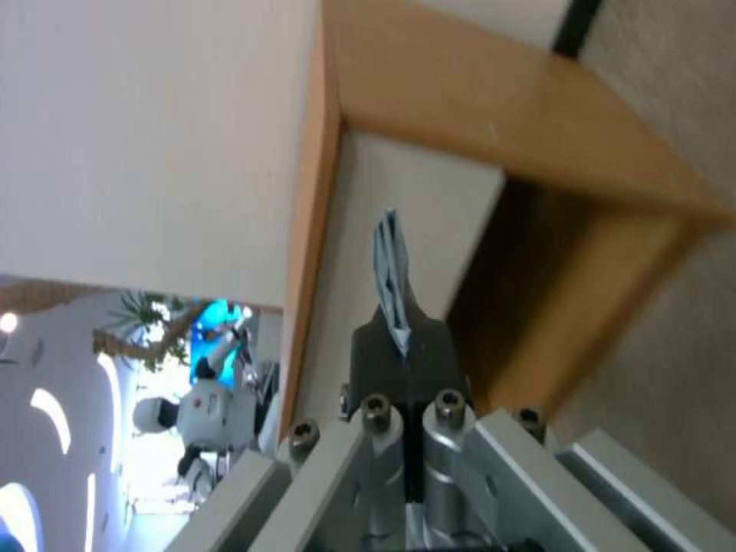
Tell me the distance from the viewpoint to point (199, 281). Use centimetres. About 79cm.
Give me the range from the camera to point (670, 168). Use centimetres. About 42cm.
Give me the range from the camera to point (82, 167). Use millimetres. About 623mm.
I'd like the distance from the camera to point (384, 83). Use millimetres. About 331mm.
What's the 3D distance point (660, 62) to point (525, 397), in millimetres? About 391mm.
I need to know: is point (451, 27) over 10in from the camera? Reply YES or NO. YES.
